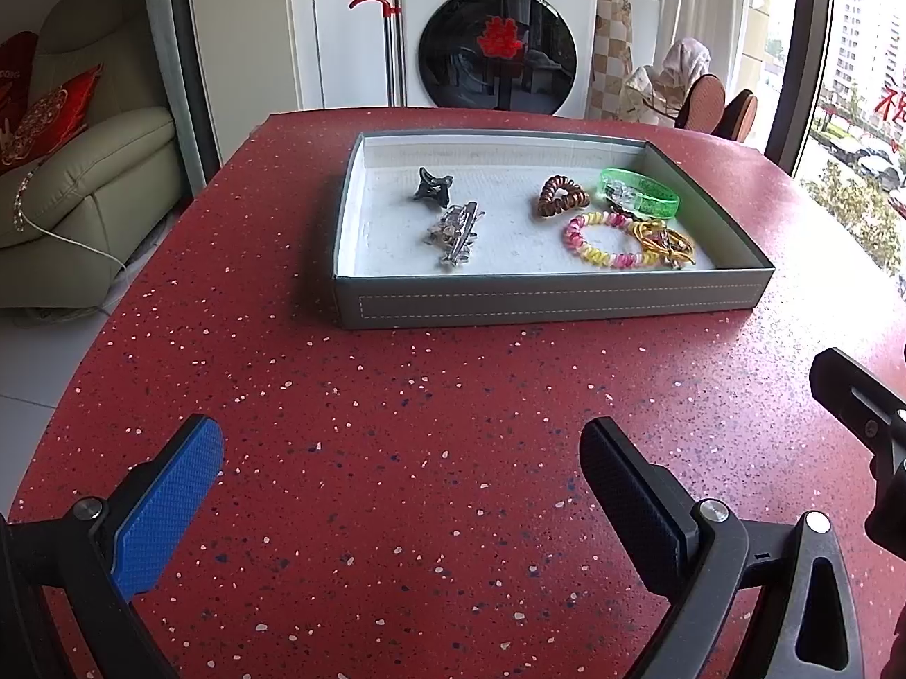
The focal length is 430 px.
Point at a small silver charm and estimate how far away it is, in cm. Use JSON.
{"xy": [455, 235], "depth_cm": 28.1}
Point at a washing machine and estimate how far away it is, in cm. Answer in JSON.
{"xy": [497, 16], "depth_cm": 105.6}
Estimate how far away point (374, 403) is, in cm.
20.0
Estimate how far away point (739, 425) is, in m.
0.170
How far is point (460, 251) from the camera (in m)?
0.271
